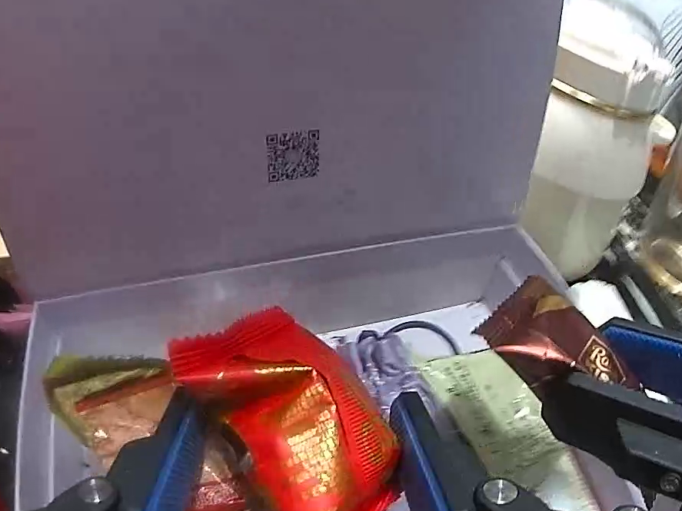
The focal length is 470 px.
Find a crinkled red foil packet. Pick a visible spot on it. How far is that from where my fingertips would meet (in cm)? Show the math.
Where the fingertips would meet: pixel (291, 402), depth ≈ 13.1 cm
Crinkled red foil packet: pixel (301, 434), depth ≈ 9.5 cm
Forward = object depth - fingertip depth = 9.5 - 13.1 = -3.6 cm
Right of the fingertips ≈ 0.2 cm
Down from the fingertips ≈ -0.2 cm
Distance = sqrt(forward^2 + right^2 + down^2) = sqrt((-3.6)^2 + 0.2^2 + (-0.2)^2) = 3.6 cm
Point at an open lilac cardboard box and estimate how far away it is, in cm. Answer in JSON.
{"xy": [264, 288], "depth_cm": 19.5}
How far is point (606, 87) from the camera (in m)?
0.161
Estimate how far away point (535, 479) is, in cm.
16.2
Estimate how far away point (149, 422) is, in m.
0.118
